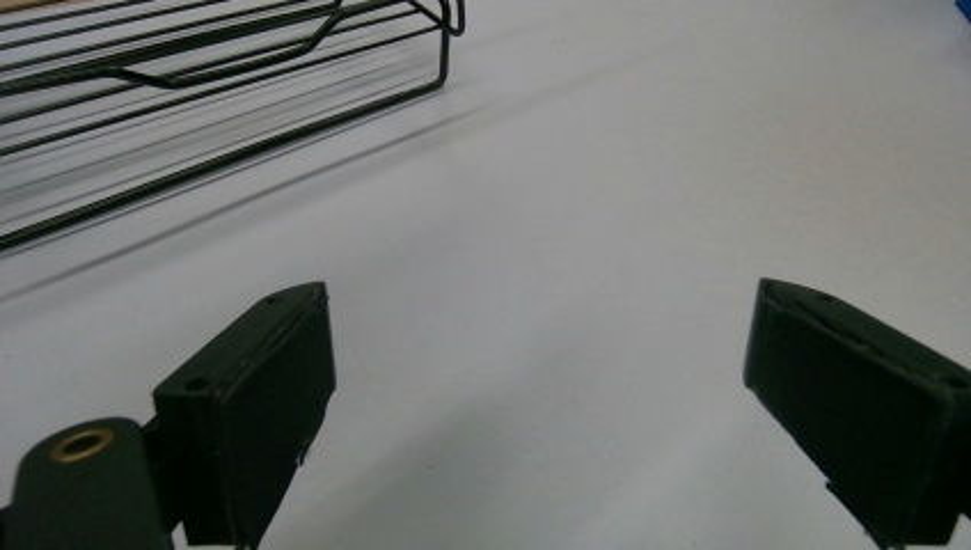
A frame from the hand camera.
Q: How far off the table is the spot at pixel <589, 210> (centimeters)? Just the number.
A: 0.0
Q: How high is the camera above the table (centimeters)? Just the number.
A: 14.2
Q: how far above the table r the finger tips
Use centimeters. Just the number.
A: 4.9
